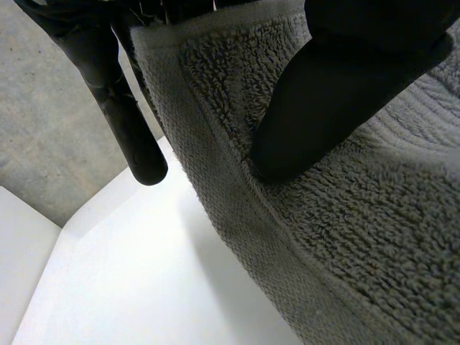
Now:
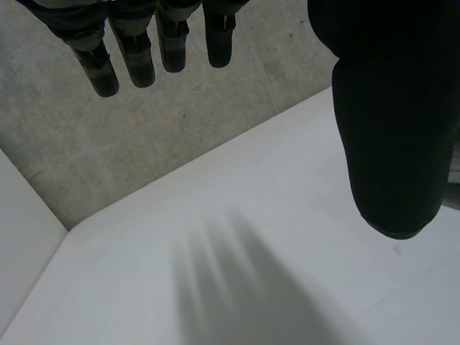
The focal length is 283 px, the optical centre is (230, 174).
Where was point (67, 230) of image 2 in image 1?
[60, 226]
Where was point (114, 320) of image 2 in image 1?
out of view
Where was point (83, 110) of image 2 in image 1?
[34, 67]
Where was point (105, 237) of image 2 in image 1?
[105, 227]
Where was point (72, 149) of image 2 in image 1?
[36, 125]
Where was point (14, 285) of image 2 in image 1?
out of view
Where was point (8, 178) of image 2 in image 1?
out of view
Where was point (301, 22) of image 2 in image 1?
out of view
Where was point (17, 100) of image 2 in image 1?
out of view
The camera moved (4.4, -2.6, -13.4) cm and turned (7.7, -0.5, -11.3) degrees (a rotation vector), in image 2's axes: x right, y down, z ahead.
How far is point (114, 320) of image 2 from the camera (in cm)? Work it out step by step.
In image 1: out of view, so can't triangulate
Depth ≈ 26.9 cm
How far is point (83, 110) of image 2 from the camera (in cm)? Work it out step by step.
In image 1: (34, 67)
Lens distortion: small
With the camera's turn undone = (34, 67) rotated by (-7.7, 0.5, 11.3) degrees = (67, 75)
Disparity in y = 75 − 110 = -35 px
Pixels from centre = 75 − 174 = -99 px
Depth = (focal length × move down − pixels from centre × move ahead) / disparity = (283 × (-2.6) − (-99) × (-13.4)) / (-35) = (-735.8 − 1326.6) / (-35) = -2062.4 / (-35) = 58.9 cm
